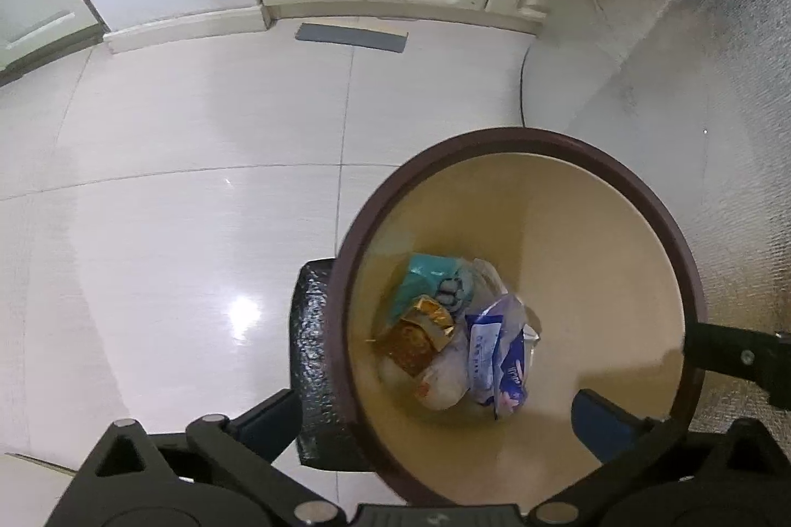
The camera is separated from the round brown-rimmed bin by 31.3 centimetres.
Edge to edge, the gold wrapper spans 5.0 centimetres.
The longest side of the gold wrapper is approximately 7.6 centimetres.
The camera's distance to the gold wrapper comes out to 40.1 centimetres.
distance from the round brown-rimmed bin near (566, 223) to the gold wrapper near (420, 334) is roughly 17.7 centimetres
